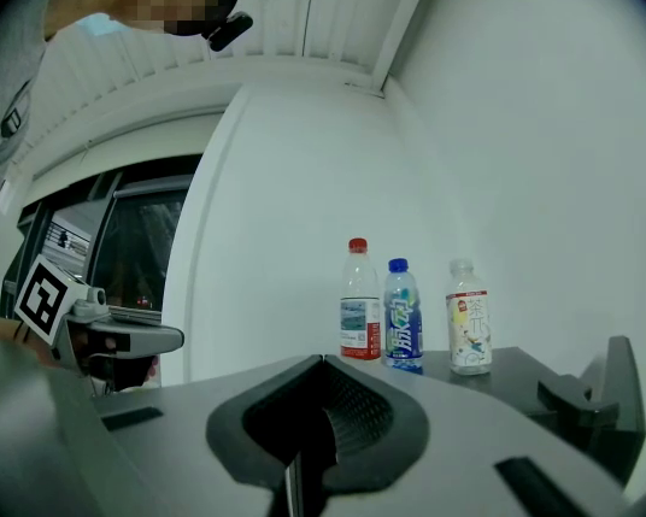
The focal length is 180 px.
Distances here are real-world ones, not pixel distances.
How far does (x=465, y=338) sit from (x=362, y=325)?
157 mm

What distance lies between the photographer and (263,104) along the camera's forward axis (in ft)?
2.886

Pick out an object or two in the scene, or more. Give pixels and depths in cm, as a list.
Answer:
- bottles [401,313]: 30.0 cm

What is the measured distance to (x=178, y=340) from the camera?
0.561 feet

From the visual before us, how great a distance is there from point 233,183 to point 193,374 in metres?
0.711

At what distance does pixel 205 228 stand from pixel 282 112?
2.554ft

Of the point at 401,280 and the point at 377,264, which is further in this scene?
the point at 377,264

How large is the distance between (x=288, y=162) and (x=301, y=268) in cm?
48.1

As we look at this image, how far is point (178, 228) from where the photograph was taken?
1.843ft

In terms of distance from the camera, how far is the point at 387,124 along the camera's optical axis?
950 mm

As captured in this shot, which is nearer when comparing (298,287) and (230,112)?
(298,287)

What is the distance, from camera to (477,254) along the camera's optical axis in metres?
0.519

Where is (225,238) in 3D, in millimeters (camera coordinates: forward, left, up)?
(599, 342, 75)

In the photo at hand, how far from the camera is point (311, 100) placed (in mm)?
939

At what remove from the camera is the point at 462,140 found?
564 mm

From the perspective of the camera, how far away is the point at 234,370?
46.8cm

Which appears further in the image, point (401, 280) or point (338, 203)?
point (338, 203)

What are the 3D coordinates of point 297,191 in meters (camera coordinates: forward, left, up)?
(0.697, 0.102, 0.267)
